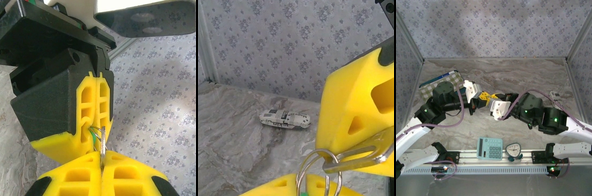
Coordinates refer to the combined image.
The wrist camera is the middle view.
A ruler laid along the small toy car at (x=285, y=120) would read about 15.9 centimetres.
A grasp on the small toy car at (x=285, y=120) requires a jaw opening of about 5.5 centimetres.
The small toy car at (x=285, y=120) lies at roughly 63.2 centimetres from the camera.
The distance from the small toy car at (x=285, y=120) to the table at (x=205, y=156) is 24.2 centimetres.
